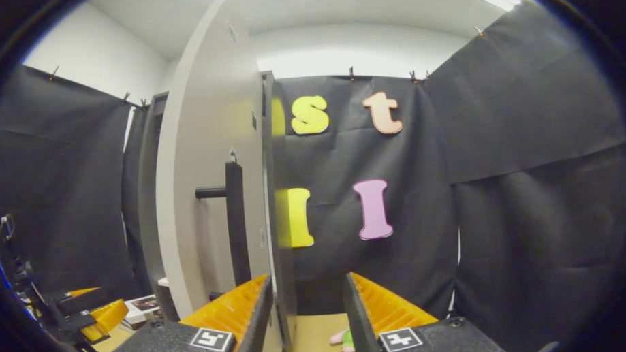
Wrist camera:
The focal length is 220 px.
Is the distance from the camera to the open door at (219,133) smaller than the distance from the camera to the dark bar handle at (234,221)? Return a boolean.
False
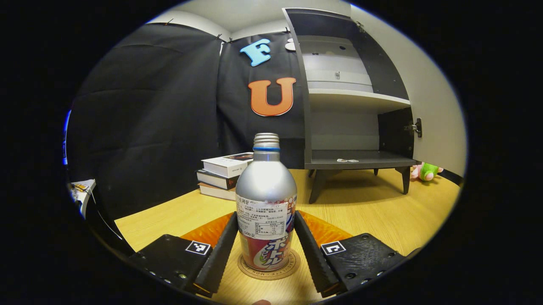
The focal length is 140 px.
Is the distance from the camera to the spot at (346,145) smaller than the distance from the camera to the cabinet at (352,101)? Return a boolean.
False
